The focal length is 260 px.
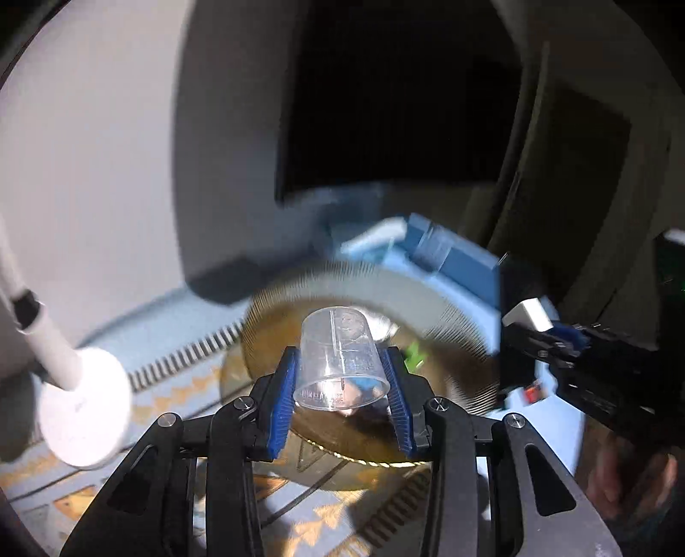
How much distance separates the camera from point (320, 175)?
0.267 metres

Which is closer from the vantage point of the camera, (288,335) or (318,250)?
(288,335)

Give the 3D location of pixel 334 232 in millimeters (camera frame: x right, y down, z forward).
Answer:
(-9, -90, 445)

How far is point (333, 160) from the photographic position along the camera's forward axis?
267 millimetres

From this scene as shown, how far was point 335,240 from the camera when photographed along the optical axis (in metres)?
0.436

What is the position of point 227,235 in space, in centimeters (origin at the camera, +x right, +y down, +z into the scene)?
(-15.7, -7.1, 34.2)

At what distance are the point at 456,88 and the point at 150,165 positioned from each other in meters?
0.496

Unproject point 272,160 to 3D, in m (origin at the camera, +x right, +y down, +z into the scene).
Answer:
(-0.092, -0.173, 0.327)

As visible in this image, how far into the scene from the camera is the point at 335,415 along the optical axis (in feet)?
0.797

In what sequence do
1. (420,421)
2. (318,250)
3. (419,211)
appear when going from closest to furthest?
(420,421) < (318,250) < (419,211)

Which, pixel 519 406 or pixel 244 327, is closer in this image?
pixel 244 327

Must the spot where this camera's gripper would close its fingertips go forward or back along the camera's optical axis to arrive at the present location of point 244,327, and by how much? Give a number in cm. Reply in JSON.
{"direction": "forward", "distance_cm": 9.2}

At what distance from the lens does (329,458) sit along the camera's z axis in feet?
0.695

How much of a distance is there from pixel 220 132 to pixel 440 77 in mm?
340

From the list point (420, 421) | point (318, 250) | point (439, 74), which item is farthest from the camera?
point (318, 250)

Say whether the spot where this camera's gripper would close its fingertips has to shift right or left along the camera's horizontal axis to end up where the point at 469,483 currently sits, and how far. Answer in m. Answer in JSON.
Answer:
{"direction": "right", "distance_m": 0.031}

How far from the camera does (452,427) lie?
63 mm

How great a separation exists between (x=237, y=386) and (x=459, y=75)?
0.598m

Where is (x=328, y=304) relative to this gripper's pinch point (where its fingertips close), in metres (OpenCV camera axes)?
(-0.015, -0.008, 0.235)

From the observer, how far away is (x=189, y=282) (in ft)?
1.087

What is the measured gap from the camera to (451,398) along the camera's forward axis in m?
0.271

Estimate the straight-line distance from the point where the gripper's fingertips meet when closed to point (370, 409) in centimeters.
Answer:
15.7

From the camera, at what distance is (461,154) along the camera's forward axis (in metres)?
0.488

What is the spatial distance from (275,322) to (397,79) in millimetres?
335

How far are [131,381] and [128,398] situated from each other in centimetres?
3.7

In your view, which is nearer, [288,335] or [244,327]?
[244,327]

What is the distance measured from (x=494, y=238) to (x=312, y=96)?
1.798 m
